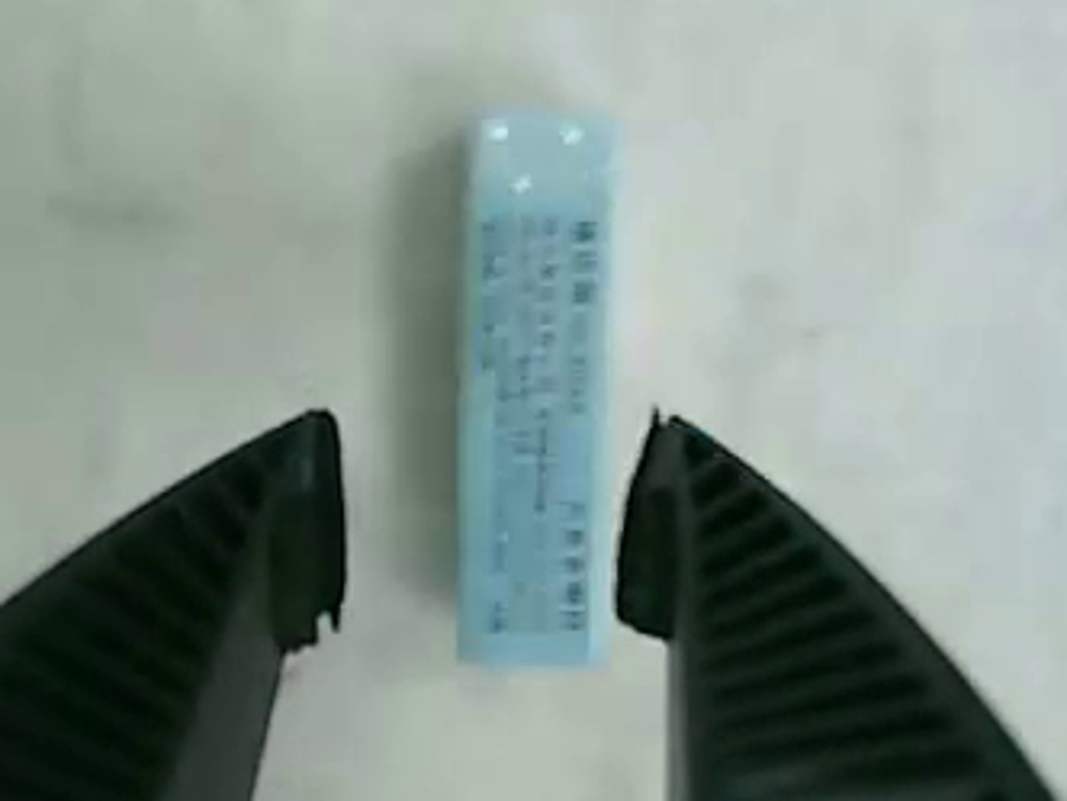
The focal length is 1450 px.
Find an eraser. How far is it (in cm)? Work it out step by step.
Pixel: (538, 255)
Opposite edges: (529, 665), (542, 115)
Span in the image = sqrt((542 - 529)^2 + (665 - 115)^2) = 550 px
Physical span: about 6.0 cm
Depth = focal length * physical span / span in the image = 1450 * 6.0 / 550 = 15.8 cm
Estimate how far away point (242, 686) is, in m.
0.112
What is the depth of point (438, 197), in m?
0.172
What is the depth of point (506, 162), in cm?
15.6
